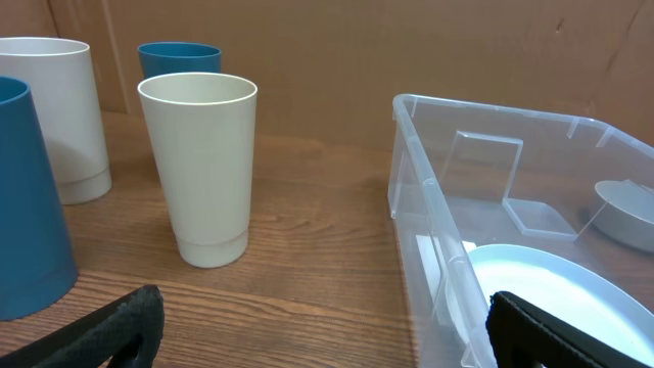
(1) which one is more distant the point at (100, 56) or the point at (29, 214)
Solution: the point at (100, 56)
(2) How much distance separates the camera from the point at (524, 54)?
Solution: about 51.2 cm
(3) What's the range from the camera to the point at (488, 203)?
Solution: about 47.3 cm
